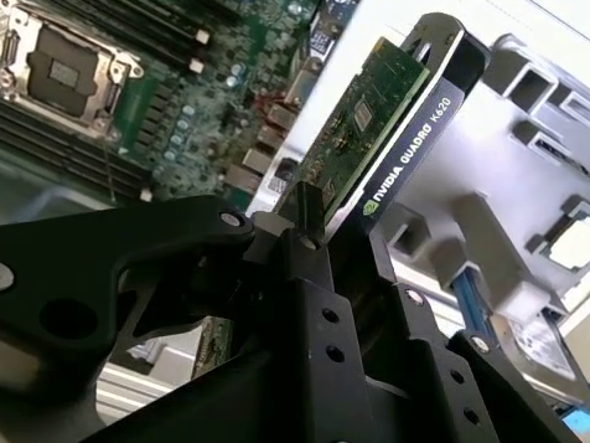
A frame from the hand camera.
- What's the z-distance of the spot at pixel (424, 78) from the camera? Roughly is fine.
- 120 mm.
- Looking at this photo, what's the depth of the spot at pixel (296, 245)? Roughly is fine.
- 113 mm.
- What's the as-the-crow-flies distance from the spot at pixel (296, 245) to the spot at pixel (424, 78)? Roughly is fine.
- 51 mm.
- With the spot at pixel (332, 13) as zero, what's the depth of the spot at pixel (208, 158)? Roughly is fine.
- 142 mm.
- Range to the spot at pixel (19, 432)? Roughly is fine.
- 61 mm.
- Straight-line distance, the spot at pixel (336, 15) to the spot at pixel (208, 158)? Roughly is fine.
- 182 mm.
- Now determine: the spot at pixel (237, 116) or the spot at pixel (336, 15), which is farther from the camera?
- The spot at pixel (237, 116).
